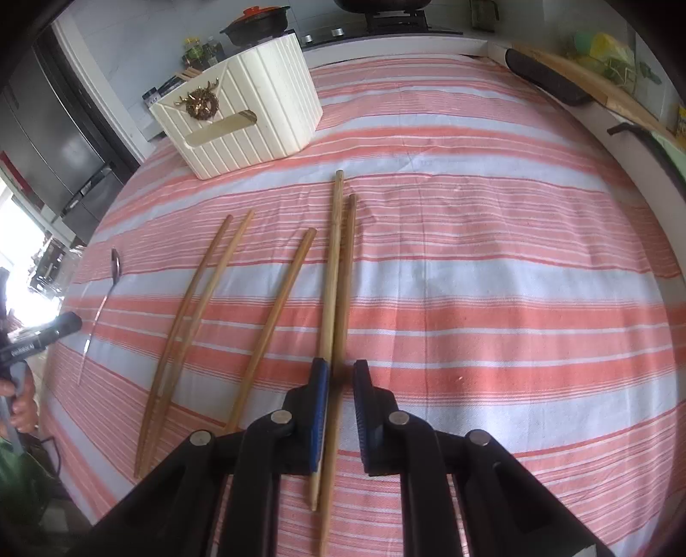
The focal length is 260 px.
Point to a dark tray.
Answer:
(548, 81)

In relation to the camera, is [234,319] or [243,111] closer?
[234,319]

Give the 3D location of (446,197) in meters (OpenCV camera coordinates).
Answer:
(0.077, -0.070, 0.167)

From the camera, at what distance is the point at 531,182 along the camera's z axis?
0.15m

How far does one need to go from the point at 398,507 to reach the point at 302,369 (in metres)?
0.09

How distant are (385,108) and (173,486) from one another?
354 mm

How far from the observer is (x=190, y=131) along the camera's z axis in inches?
8.21

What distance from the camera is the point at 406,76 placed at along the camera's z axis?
1.014 ft

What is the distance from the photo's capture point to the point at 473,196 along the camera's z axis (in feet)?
0.53

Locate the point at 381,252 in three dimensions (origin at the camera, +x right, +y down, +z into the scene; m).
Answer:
(0.026, -0.027, 0.159)

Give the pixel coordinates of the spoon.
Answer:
(107, 291)

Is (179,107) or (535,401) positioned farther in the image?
(179,107)

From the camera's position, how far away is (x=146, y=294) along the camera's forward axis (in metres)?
0.20

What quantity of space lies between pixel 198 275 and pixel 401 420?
185mm

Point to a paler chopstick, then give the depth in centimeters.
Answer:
(333,256), 16.5 centimeters

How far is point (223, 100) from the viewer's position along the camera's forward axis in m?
0.18

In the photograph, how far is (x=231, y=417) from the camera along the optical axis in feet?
0.42

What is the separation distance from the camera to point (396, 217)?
0.555 ft

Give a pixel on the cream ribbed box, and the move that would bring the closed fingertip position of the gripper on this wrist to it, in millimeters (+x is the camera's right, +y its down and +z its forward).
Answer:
[248,124], offset (-89, -204, 78)

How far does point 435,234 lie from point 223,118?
22.7 centimetres

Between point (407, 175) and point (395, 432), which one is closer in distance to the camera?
point (395, 432)
